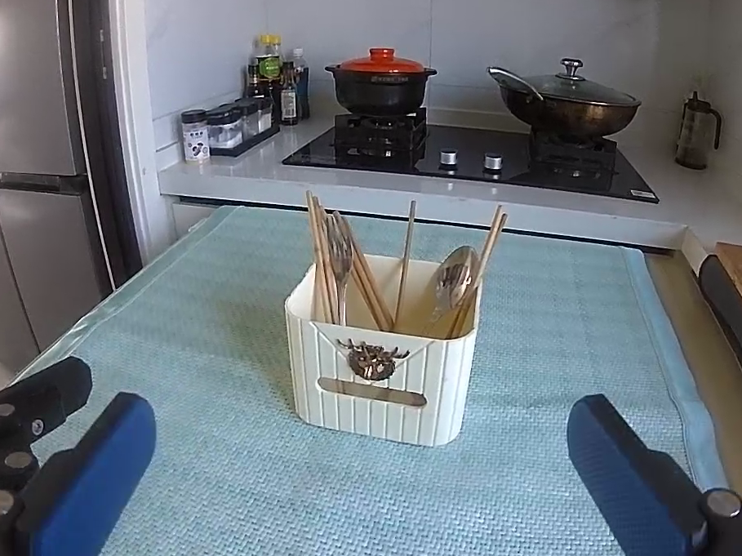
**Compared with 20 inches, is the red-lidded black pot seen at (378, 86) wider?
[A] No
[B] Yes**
A

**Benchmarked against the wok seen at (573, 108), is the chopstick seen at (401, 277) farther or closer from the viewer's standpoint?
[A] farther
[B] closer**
B

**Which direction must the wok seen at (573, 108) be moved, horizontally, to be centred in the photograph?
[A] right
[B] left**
B

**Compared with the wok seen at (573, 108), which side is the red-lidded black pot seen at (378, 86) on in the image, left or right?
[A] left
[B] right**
A

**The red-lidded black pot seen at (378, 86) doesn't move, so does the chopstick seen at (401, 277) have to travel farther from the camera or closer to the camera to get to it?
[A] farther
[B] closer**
A

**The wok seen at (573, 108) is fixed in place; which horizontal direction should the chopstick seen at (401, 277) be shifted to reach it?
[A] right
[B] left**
A

